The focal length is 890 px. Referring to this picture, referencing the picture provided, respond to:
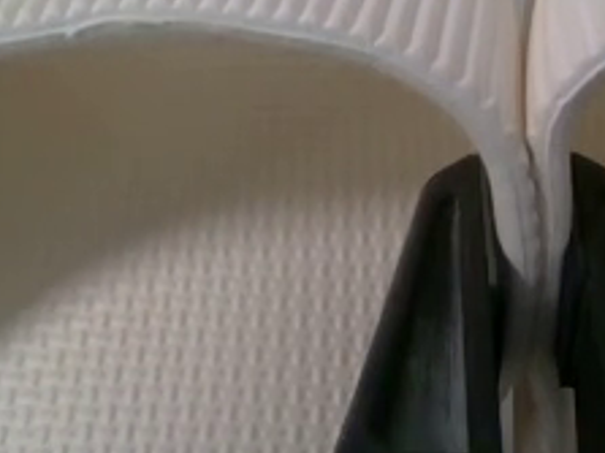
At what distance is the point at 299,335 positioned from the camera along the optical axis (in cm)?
15.0

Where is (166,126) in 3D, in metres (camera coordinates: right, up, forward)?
(-0.023, 0.018, 0.167)

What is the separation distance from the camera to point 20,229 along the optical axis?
16.9 cm

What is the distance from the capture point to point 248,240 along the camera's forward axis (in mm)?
164

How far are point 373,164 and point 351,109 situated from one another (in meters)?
0.01

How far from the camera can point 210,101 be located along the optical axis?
0.541ft

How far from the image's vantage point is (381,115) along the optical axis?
0.16m

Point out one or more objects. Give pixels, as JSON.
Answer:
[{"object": "white slippers", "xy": [139, 69]}]

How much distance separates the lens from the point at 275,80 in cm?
16.4

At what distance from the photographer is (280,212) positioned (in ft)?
0.54

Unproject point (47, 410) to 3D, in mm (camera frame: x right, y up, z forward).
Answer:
(-38, -28, 146)

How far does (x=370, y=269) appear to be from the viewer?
0.16m
